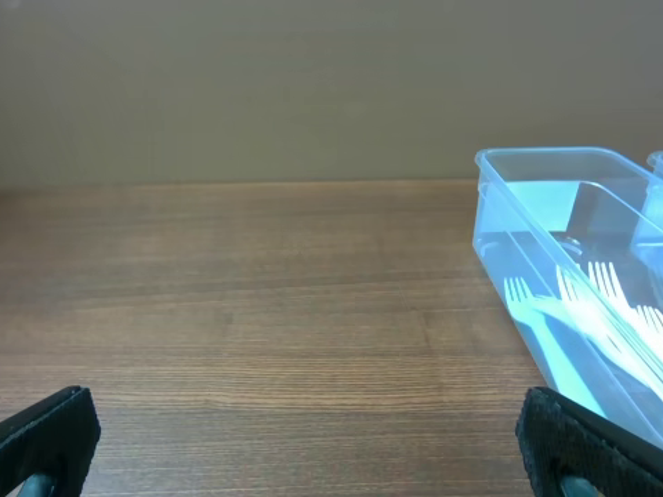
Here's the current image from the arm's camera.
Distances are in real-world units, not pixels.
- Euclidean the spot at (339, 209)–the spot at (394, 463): 33.7 cm
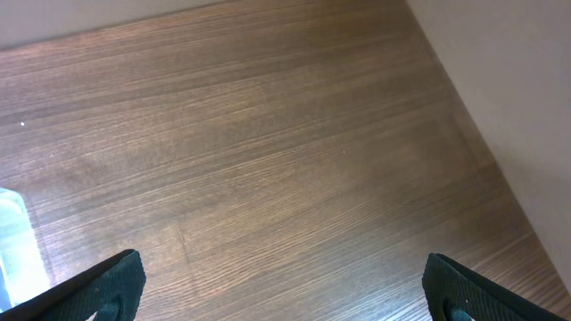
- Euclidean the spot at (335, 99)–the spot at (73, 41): 37.4 cm
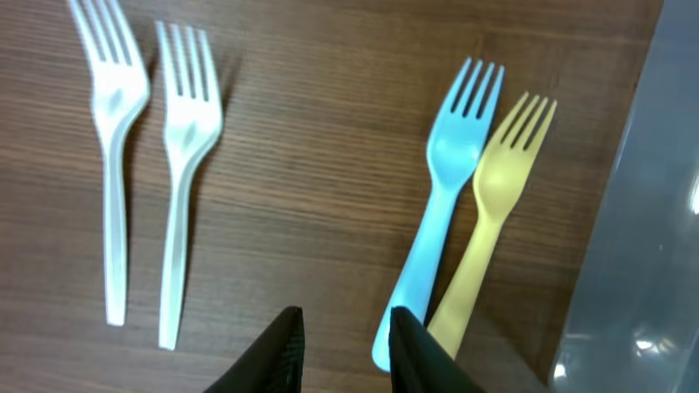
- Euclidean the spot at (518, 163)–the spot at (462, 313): 8.2 cm
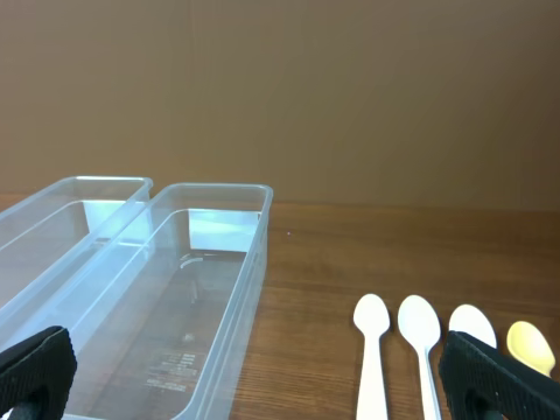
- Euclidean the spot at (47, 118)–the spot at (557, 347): 76.0 cm
